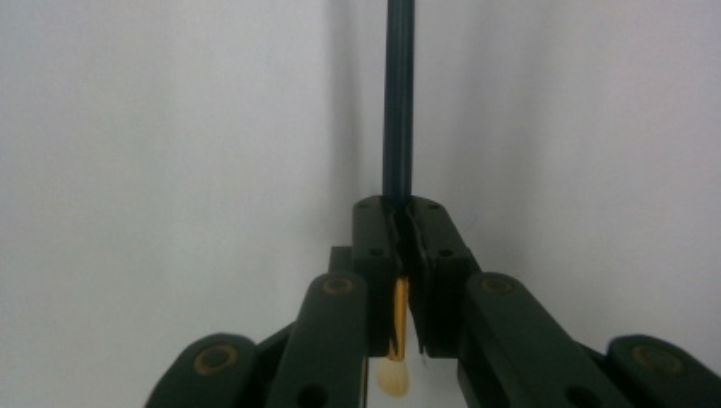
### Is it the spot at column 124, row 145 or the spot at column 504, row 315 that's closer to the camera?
the spot at column 504, row 315

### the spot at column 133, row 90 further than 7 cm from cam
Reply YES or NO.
YES

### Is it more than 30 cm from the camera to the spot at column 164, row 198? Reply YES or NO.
NO

